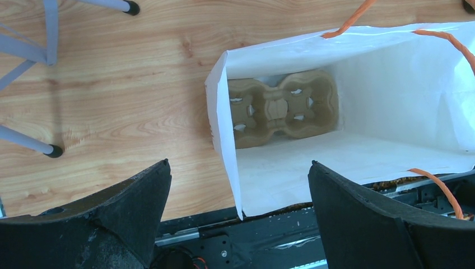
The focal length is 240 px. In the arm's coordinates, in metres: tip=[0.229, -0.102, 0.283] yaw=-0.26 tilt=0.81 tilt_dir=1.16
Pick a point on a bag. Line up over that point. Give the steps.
Bag: pixel (401, 73)
Going straight down, the gripper lands at: (237, 162)
Offset right in the picture ≈ 0.189 m
Offset up in the picture ≈ 0.079 m
Picture right, in the arm's axes = (cos(yaw), sin(yaw)) = (cos(-0.26), sin(-0.26)) = (0.966, -0.257)
Picture up, in the arm's axes = (-sin(yaw), cos(yaw)) = (0.257, 0.966)
Move = offset right × picture right + offset up × picture up = 0.189 × (0.966, -0.257) + 0.079 × (0.257, 0.966) = (0.203, 0.028) m
Target = tip + move = (0.229, -0.102) + (0.203, 0.028) = (0.432, -0.074) m
Distance to move = √(0.203² + 0.028²) = 0.205 m
Lined up before the move (within 0.02 m)? 0.205 ≥ 0.02, so no
